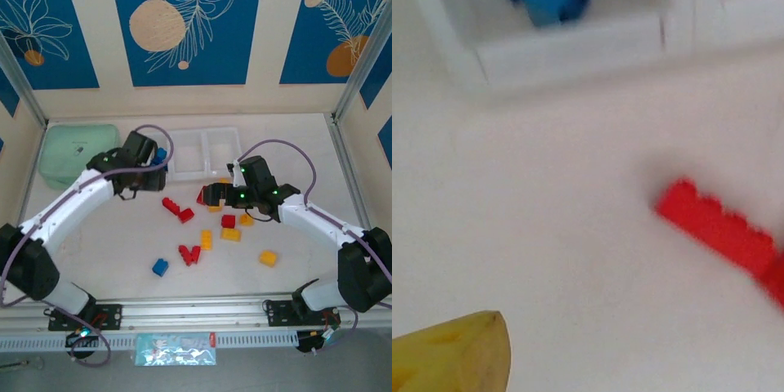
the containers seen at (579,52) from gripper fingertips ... 16.7 cm
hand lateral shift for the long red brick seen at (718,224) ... Right 3.7 cm
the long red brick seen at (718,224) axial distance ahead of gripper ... 13.2 cm
